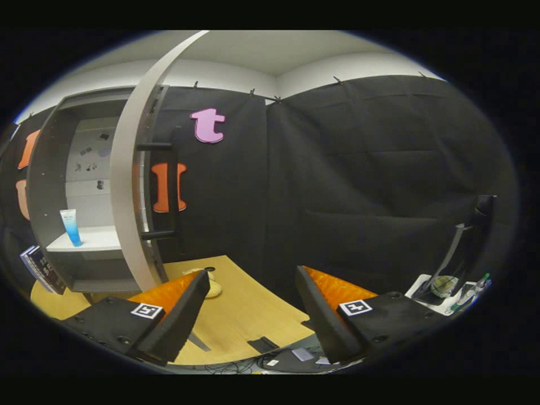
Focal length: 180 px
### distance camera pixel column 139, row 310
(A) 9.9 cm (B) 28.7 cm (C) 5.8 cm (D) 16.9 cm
C

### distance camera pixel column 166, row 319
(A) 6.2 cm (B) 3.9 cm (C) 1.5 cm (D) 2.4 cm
A

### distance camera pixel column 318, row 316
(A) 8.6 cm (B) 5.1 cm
A

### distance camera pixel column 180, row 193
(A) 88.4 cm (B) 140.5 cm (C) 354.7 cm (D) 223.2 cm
A

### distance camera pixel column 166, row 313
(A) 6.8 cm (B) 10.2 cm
A

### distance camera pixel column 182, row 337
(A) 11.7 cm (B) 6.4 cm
B

